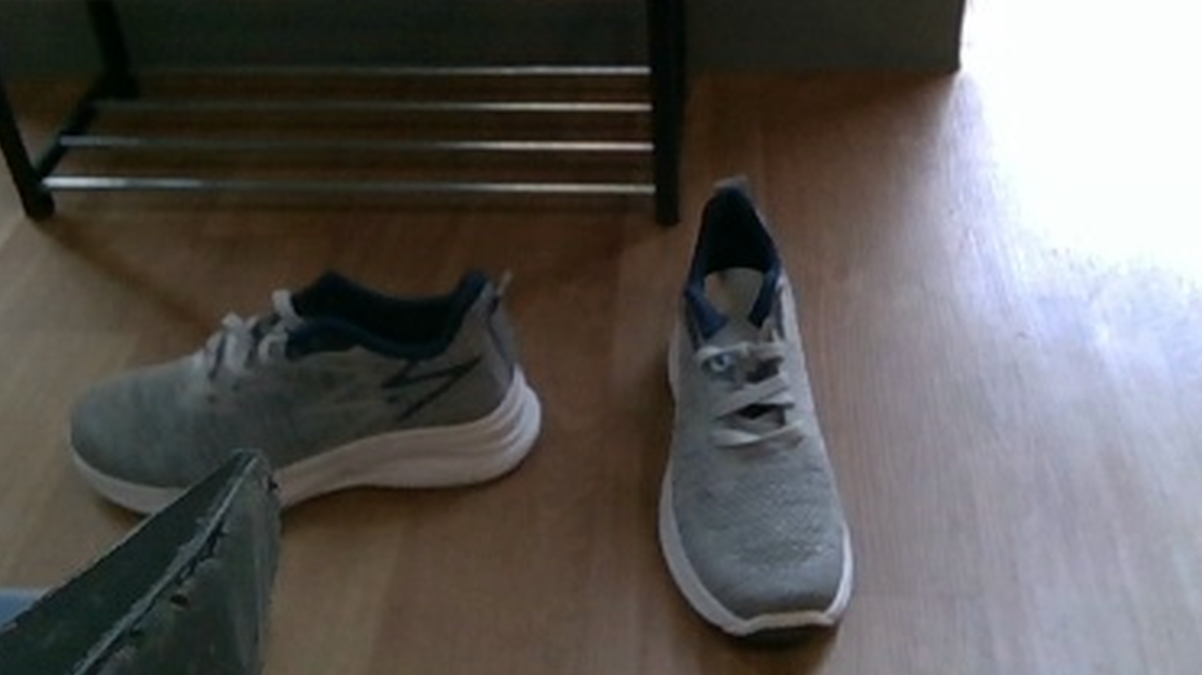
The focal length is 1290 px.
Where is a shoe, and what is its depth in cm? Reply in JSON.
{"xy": [360, 389], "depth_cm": 73.7}
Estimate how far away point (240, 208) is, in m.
1.015
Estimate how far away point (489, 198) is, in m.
1.027
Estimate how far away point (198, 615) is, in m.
0.083
